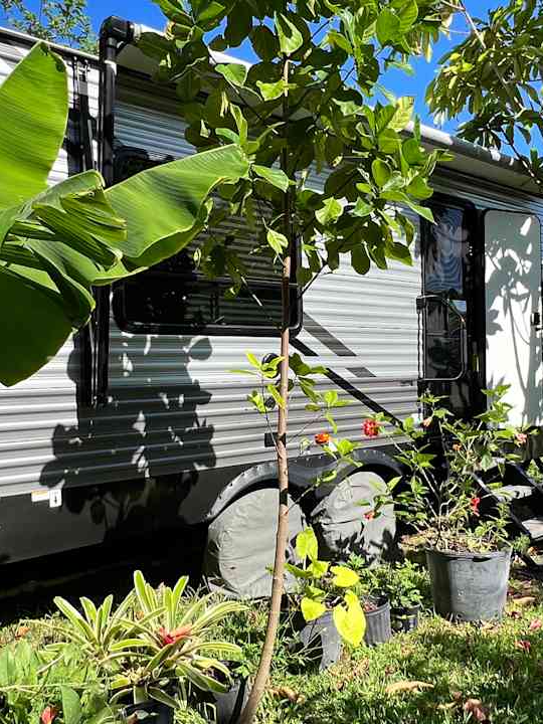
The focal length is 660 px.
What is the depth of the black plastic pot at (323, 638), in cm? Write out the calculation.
Endpoints: (312, 620), (331, 667)
True span ≈ 24.9 cm
Span in the image = sqrt((331 - 312)^2 + (667 - 620)^2) = 51 px
Depth = focal length * true span / span in the image = 660 * 24.9 / 51 = 322.2 cm
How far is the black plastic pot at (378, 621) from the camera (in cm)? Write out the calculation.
Endpoints: (378, 605), (378, 645)
True span ≈ 21.4 cm
Span in the image = 645 - 605 = 40 px
Depth = focal length * true span / span in the image = 660 * 21.4 / 40 = 353.1 cm
